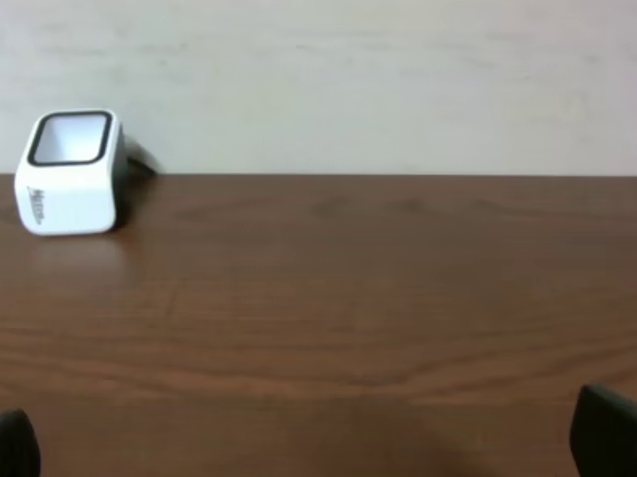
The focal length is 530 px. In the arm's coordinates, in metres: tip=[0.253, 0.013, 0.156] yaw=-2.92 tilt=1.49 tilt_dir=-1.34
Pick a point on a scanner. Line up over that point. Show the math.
Scanner: pixel (70, 172)
Going straight down, the gripper lands: below the picture
Error right in the picture ≈ -0.200 m
Error up in the picture ≈ 0.373 m
Picture right, in the arm's axes = (cos(yaw), sin(yaw)) = (cos(-2.92), sin(-2.92)) = (-0.976, -0.220)
Picture up, in the arm's axes = (-sin(yaw), cos(yaw)) = (0.220, -0.976)
Move = error right · picture right + error up · picture up = -0.200 · (-0.976, -0.220) + 0.373 · (0.220, -0.976) = (0.277, -0.320) m
Goal = tip + move = (0.253, 0.013) + (0.277, -0.320) = (0.530, -0.307) m
Length of the move = √(0.277² + (-0.320)²) = 0.423 m
Lined up before moving (within 0.02 m)? 0.423 ≥ 0.02, so no
